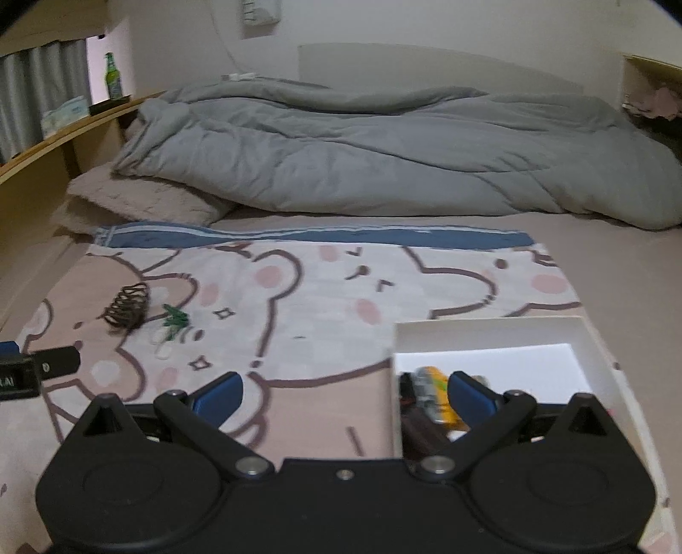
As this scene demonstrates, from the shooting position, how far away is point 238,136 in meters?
0.65

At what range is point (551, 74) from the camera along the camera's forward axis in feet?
2.71

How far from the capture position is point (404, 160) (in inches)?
25.99

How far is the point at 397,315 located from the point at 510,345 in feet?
0.53

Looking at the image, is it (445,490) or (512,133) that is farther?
(512,133)

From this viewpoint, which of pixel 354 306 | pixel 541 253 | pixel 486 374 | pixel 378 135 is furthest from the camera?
pixel 378 135

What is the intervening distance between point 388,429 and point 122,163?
0.72 metres

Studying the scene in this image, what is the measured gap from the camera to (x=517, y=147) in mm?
642

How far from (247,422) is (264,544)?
1.020ft

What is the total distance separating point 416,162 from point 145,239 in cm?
61.7

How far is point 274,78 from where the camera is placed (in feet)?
2.90

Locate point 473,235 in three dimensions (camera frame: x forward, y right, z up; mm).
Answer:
(582, 246, 117)

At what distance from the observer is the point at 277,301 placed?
460 millimetres

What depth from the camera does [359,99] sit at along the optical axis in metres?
0.80

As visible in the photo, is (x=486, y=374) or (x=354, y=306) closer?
(x=486, y=374)

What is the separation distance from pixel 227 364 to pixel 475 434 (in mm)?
368

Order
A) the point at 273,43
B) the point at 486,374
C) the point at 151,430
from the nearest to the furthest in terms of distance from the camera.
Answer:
1. the point at 151,430
2. the point at 486,374
3. the point at 273,43

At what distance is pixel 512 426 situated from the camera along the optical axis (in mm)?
67

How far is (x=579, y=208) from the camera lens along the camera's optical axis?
66.1 cm

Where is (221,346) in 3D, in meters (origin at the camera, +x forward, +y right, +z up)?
(0.402, -0.171, -0.069)

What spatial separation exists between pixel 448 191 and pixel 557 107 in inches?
25.35

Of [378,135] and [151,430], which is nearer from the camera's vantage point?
[151,430]

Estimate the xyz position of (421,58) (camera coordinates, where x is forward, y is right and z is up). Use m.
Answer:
(0.867, 0.260, 0.834)
